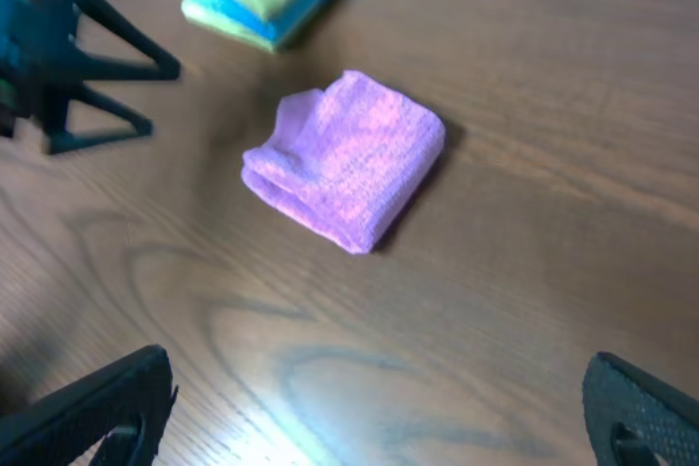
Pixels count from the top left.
distance gripper fingertips→the cloth seen at [355, 156]? (Unit: centimetres)

The Euclidean distance from the gripper fingertips to the cloth seen at [355, 156] is 28.3 cm.

